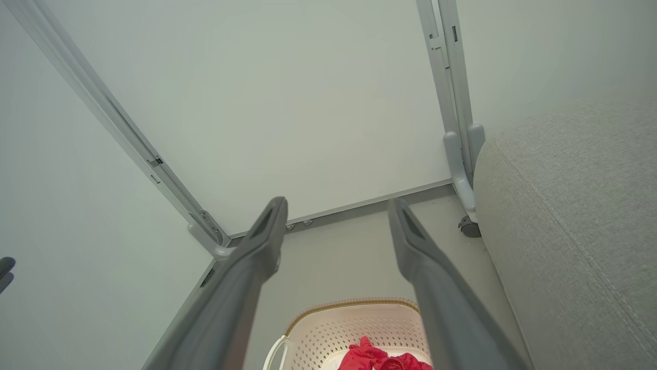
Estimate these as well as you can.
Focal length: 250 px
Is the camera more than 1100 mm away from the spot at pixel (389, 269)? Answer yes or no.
No
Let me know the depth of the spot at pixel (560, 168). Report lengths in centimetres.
About 30.6 cm
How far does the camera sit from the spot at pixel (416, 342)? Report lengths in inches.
About 19.0 in
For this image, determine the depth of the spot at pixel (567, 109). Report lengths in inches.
About 15.0 in
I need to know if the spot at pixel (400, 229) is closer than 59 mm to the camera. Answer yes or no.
No
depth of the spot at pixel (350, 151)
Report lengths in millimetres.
About 800 mm
